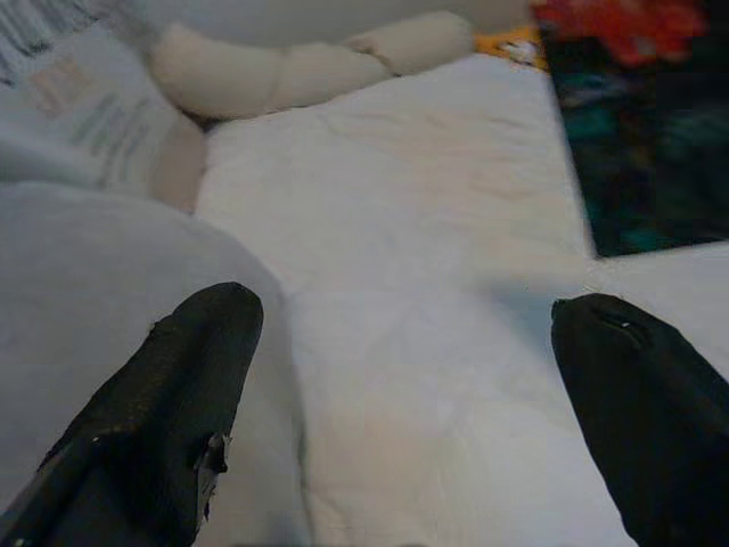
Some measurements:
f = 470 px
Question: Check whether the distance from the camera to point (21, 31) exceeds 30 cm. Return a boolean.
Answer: True

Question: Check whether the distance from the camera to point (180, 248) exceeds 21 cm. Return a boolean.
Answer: True

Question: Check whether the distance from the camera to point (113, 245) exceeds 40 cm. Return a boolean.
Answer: False

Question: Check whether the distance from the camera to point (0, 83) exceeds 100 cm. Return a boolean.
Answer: False

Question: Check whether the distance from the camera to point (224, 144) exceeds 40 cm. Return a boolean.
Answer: True

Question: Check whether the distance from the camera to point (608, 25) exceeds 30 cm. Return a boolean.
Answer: False

